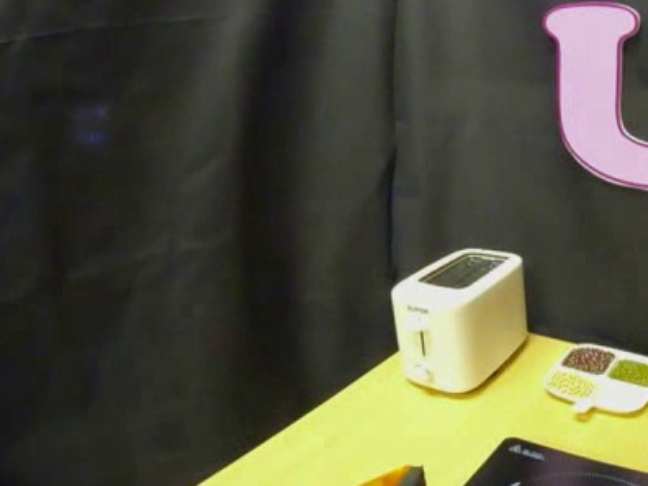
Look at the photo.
The z-distance from the camera to the surface at 383,421 is 64.5 centimeters.
Between the surface at 498,33 and the surface at 367,157, the distance is 30.6 centimeters.
The camera's distance to the surface at 333,154 comes out to 83.9 centimeters.
